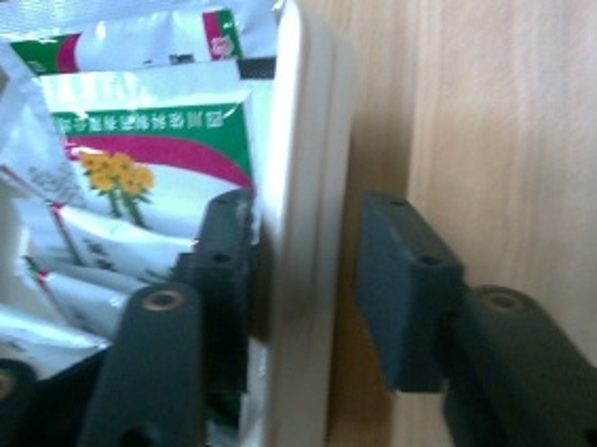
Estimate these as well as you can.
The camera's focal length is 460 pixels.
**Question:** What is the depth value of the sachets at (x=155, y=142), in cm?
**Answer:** ~9.7 cm

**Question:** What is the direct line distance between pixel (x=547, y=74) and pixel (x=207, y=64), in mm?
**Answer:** ~78 mm

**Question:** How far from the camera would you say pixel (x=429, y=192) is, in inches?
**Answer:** ~5.1 in

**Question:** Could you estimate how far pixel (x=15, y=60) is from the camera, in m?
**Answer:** ~0.100 m

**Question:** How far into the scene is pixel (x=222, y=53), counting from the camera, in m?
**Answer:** ~0.085 m

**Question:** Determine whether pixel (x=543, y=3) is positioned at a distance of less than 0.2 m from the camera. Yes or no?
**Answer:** yes

